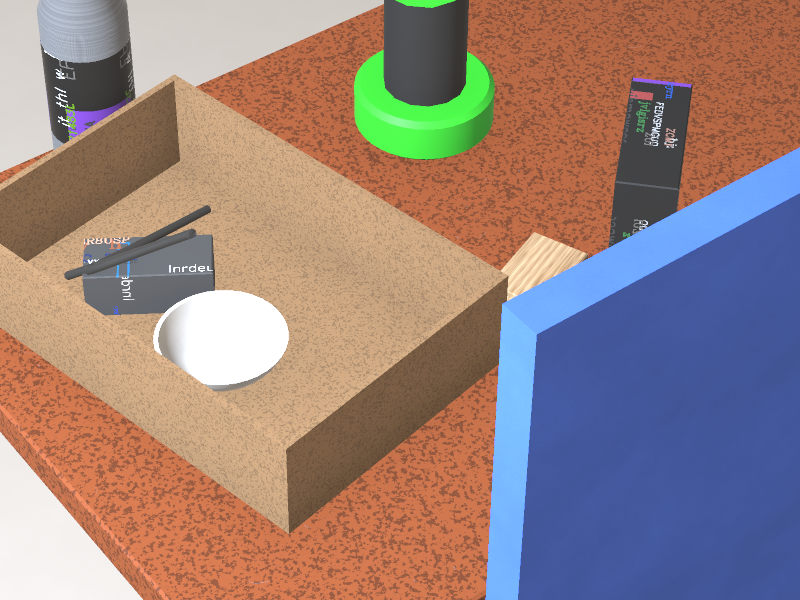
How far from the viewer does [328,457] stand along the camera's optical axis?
1379mm

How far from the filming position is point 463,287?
1.475 metres

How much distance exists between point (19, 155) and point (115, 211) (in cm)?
147.3

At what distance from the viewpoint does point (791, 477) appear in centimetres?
103.4

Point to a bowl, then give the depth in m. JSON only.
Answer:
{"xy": [223, 338], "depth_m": 1.497}

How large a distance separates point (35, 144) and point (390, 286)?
1.598m

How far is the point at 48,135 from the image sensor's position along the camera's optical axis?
3.058m

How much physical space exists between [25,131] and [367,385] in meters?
1.778

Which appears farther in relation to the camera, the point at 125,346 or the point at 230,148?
the point at 230,148

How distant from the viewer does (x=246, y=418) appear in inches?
53.25

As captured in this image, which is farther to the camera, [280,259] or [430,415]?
[280,259]

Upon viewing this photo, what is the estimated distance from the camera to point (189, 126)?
1.600 metres

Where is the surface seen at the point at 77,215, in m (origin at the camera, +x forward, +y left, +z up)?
(1.572, 0.220, 0.058)

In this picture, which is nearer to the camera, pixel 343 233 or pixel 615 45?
pixel 343 233

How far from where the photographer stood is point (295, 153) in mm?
1527

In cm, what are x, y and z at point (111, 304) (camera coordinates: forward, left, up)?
(151.0, 18.9, -0.3)

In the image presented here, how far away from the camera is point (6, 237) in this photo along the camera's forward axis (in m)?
1.525

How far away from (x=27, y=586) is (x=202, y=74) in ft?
2.982
